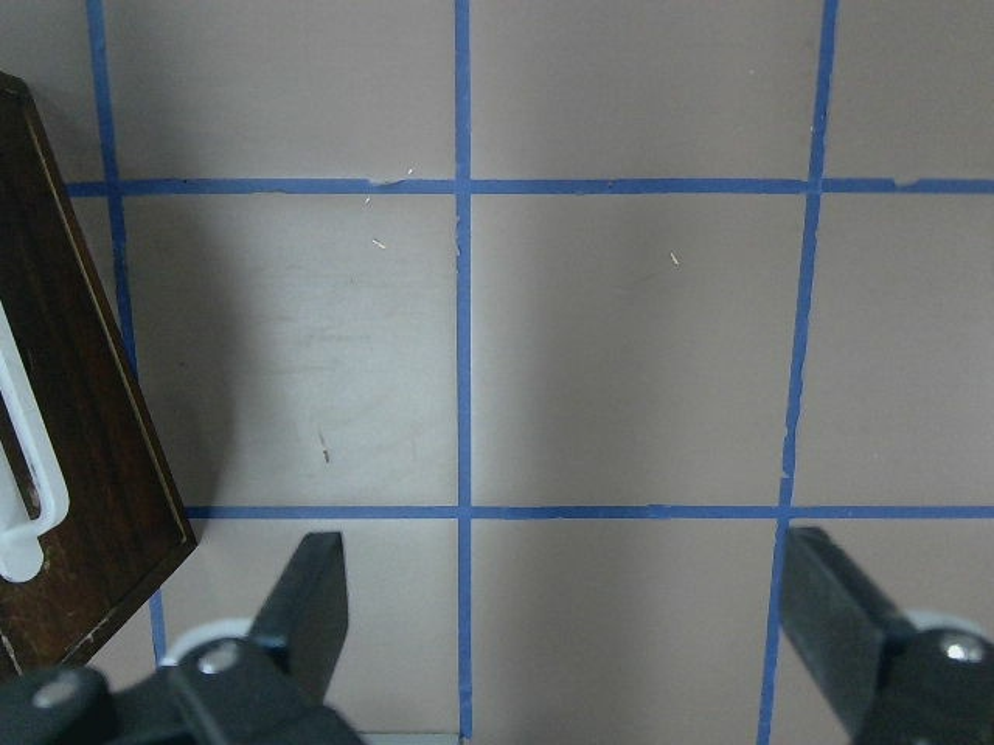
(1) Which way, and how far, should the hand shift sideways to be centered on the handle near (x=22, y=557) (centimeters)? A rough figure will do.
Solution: 26 cm left or so.
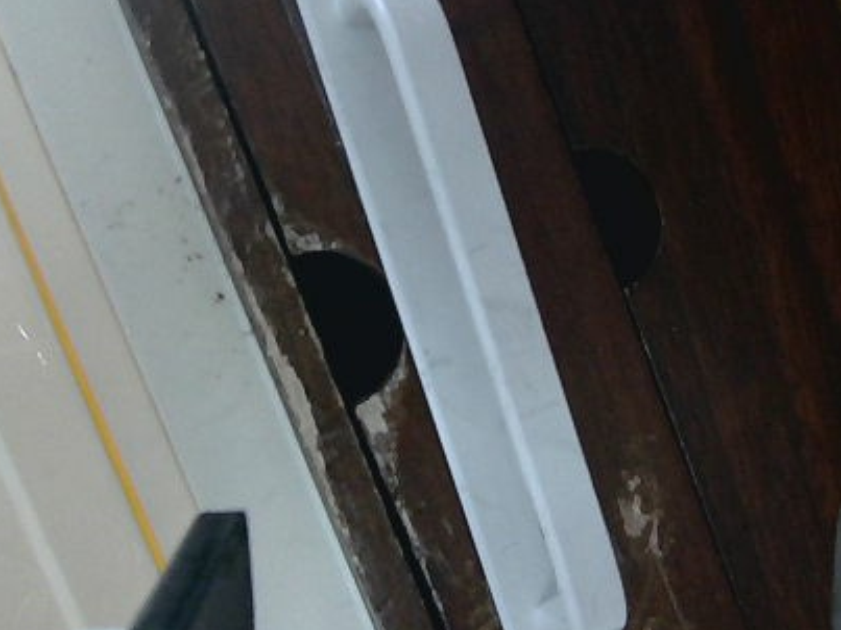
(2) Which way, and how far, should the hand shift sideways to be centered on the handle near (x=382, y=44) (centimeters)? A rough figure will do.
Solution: 3 cm left or so.
